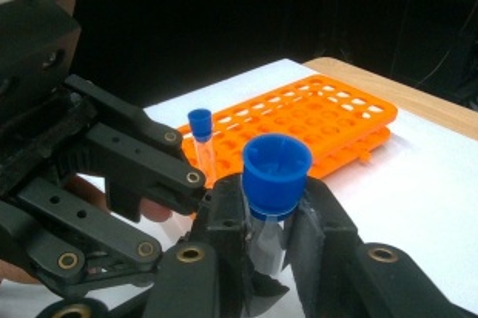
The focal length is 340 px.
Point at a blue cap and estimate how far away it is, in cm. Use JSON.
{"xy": [276, 155], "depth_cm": 8.4}
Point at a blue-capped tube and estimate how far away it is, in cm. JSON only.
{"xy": [199, 115], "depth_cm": 23.1}
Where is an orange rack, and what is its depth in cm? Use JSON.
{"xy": [319, 111], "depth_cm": 35.4}
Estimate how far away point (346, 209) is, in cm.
31.2
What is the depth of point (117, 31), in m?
0.914
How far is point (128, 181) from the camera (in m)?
0.135
